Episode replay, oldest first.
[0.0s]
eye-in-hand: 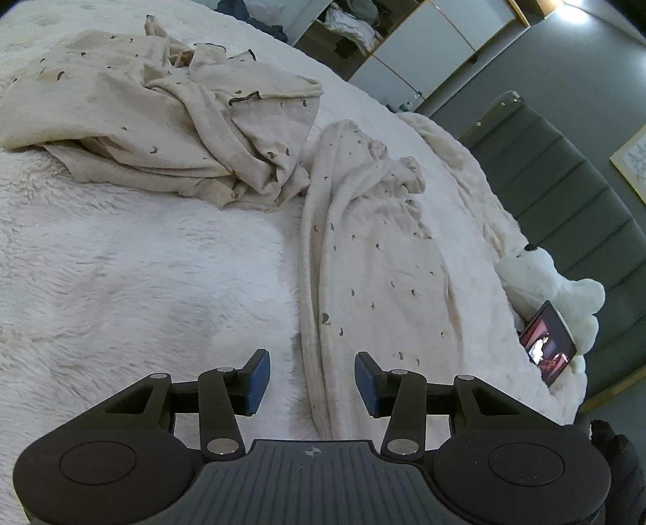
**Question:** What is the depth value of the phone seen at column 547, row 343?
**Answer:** 63.4 centimetres

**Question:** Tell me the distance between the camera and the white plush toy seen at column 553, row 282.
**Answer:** 66.8 centimetres

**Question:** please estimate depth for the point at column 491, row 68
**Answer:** 153.1 centimetres

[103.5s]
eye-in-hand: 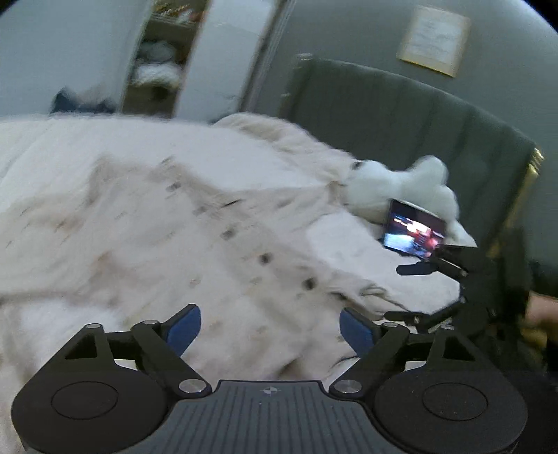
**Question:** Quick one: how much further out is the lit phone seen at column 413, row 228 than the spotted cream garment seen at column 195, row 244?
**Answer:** 32.3 centimetres

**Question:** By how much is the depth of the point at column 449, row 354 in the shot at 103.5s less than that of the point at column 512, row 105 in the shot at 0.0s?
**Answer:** 120.6 centimetres

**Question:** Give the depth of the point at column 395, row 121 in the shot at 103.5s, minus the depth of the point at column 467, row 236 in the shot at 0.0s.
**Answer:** 47.5 centimetres

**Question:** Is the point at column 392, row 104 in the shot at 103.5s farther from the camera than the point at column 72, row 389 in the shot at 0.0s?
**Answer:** yes

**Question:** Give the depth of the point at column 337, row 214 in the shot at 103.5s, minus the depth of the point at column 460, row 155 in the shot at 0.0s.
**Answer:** -44.7 centimetres

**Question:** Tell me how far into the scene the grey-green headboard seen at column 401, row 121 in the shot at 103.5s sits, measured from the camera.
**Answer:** 114.3 centimetres

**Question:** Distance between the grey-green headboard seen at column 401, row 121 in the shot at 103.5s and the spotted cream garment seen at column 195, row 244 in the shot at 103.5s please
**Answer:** 129.9 centimetres

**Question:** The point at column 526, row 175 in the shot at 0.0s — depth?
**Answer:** 123.4 centimetres

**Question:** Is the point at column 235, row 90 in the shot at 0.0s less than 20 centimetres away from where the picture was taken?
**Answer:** no

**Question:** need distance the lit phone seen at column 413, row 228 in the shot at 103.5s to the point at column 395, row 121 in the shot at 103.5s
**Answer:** 82.2 centimetres

